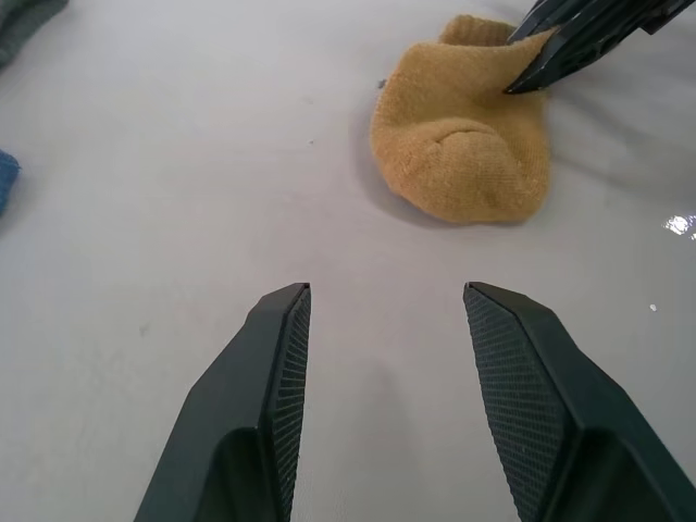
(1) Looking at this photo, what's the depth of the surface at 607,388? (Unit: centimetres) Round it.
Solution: 6 cm
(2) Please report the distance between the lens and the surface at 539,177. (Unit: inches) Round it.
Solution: 7 in
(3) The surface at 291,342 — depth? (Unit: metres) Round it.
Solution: 0.08 m
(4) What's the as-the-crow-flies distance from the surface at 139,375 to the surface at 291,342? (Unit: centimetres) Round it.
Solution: 7 cm
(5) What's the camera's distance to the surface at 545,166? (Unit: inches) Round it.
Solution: 7 in
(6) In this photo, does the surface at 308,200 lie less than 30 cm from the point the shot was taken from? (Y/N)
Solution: Y
